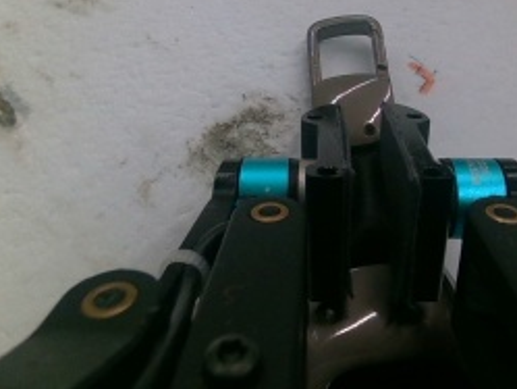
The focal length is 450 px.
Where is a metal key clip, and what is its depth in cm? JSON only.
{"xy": [360, 92], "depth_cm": 10.6}
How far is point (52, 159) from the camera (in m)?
0.110
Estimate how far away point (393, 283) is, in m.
0.082
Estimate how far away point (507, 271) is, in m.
0.060
